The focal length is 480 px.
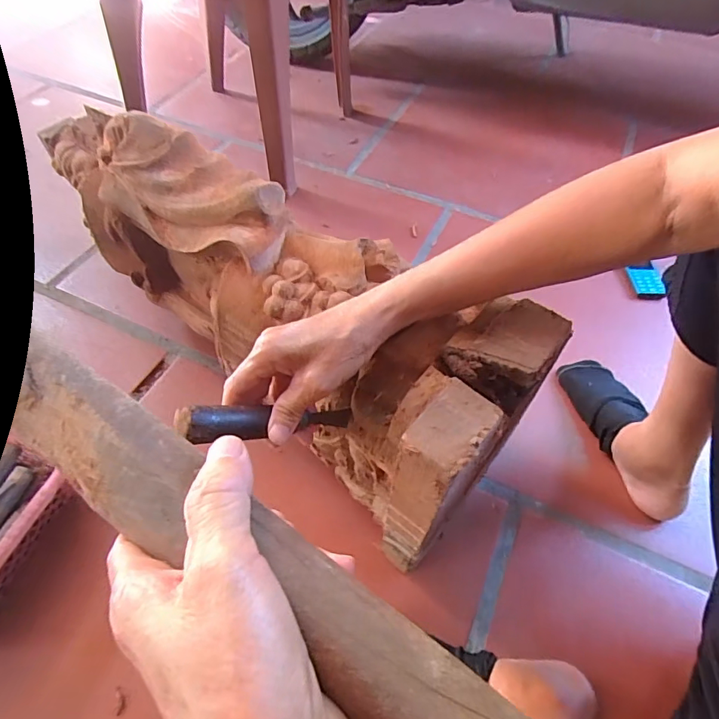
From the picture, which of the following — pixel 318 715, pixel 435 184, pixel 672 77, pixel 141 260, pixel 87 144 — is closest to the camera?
pixel 318 715

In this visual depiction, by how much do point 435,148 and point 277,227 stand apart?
0.73 metres

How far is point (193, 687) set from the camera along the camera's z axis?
0.447 ft

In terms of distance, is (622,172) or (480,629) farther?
(480,629)

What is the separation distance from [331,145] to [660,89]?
1.08 meters

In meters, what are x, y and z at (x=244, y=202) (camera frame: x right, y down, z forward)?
(-0.114, -0.157, 0.475)

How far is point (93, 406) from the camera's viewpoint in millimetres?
219

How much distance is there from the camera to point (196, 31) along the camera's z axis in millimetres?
1365

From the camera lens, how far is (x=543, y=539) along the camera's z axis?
0.57 meters

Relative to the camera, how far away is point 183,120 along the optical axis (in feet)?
3.54

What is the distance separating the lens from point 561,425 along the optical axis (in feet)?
2.15

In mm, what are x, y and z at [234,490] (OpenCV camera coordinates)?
(-47, 49, 178)

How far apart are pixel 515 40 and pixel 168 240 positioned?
5.249ft

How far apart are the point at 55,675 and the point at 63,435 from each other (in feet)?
1.37

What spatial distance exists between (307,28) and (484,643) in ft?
4.32

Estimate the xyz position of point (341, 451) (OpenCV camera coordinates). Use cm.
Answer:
(-1.7, 8.8, 45.7)

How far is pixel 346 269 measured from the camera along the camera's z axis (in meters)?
0.45

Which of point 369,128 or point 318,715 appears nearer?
point 318,715

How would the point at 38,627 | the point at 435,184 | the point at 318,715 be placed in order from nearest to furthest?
the point at 318,715
the point at 38,627
the point at 435,184

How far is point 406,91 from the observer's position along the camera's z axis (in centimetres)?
120.4

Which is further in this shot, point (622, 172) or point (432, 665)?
point (622, 172)

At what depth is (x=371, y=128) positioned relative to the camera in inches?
44.07

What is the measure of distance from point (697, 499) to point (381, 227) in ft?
2.10
